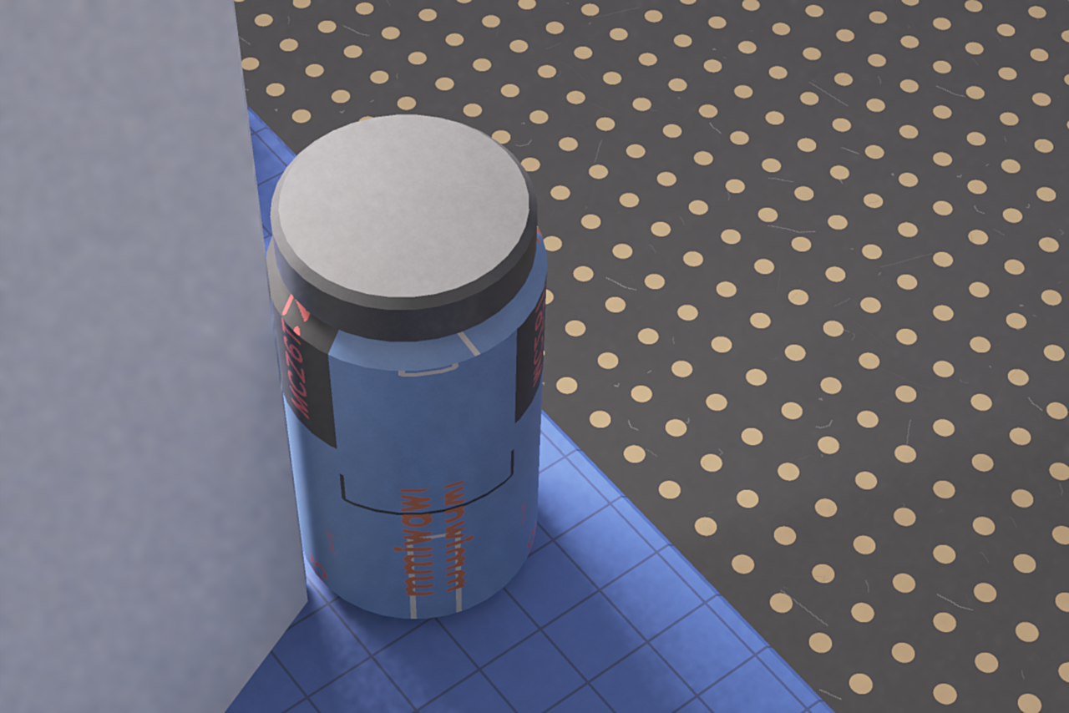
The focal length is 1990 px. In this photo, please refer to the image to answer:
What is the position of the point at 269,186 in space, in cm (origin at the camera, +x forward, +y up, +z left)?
(63.2, 5.4, 8.4)

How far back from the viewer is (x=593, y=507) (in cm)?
55.7

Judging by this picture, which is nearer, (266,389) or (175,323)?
(175,323)

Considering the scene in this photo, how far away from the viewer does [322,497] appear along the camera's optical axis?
1.630 feet

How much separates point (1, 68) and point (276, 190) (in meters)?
0.140

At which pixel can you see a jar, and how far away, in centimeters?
[411,360], 44.4 centimeters

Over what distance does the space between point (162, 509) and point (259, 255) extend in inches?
2.35

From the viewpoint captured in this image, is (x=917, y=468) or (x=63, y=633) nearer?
(x=63, y=633)

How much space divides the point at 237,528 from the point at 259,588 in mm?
32

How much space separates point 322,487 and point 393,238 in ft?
0.264

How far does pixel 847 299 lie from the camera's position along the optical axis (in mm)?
1690

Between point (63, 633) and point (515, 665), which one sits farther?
point (515, 665)

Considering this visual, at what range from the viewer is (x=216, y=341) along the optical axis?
42.4cm

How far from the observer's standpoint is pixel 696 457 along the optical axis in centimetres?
158.3

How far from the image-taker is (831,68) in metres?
1.870

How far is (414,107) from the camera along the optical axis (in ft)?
5.990

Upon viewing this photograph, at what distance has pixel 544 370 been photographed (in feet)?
5.364

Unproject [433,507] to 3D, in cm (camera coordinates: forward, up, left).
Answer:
(48.7, -3.7, 2.5)
